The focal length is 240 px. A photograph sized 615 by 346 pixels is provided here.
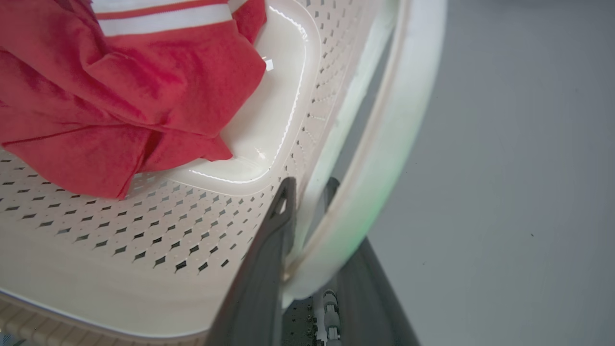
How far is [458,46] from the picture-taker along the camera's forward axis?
1.264ft

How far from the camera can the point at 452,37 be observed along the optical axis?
38.3cm

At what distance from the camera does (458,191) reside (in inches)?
15.77

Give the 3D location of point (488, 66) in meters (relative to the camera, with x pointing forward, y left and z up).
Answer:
(0.387, -0.305, 0.171)

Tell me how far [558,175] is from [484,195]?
0.14 metres

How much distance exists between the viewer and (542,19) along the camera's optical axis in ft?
1.24

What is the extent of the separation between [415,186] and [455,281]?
185 millimetres

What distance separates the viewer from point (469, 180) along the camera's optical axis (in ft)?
1.31

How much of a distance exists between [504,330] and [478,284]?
4.07 inches

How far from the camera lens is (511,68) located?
38.6cm

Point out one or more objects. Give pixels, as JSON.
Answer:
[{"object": "white handle", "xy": [394, 143]}]

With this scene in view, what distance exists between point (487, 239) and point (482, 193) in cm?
8.2

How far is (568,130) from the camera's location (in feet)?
1.28

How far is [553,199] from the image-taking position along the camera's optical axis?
0.40 metres

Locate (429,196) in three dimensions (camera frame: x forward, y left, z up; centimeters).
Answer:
(40.1, -20.9, -4.5)
